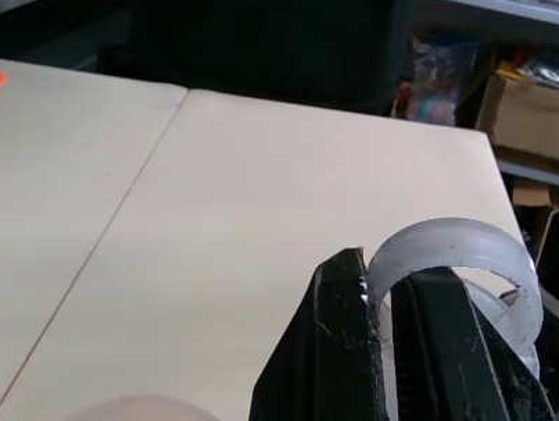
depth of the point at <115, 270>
0.449 m
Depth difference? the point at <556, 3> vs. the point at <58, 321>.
0.923 m
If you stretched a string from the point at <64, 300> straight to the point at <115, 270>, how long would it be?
0.046 m
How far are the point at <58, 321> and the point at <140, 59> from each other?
0.502 m
